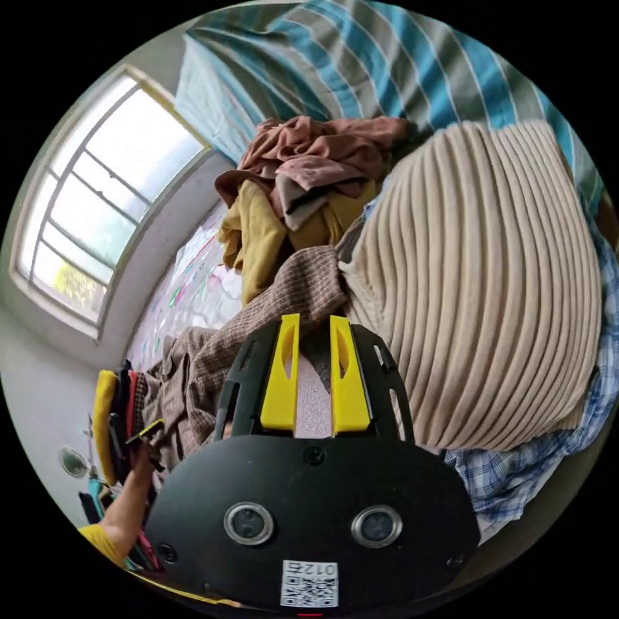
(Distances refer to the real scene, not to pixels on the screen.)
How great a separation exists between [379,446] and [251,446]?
3.9 cm

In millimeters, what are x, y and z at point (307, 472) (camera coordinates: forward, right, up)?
(40, -1, -44)

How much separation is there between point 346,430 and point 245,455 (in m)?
0.037

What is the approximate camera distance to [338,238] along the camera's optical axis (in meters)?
0.307

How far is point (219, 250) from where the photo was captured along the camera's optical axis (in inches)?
34.54

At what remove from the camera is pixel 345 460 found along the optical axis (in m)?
0.042

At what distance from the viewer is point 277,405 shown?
6.5cm

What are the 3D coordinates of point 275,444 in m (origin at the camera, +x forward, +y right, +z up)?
(0.046, -0.011, -0.039)

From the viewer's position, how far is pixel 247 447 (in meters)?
0.045

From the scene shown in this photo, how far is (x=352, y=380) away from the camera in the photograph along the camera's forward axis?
0.075 metres

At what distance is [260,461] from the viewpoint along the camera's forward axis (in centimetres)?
4.1

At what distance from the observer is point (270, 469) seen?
0.040 m

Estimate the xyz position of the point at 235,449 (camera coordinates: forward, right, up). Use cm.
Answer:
(4.3, -2.3, -4.1)

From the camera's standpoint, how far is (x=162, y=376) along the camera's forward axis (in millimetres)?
586
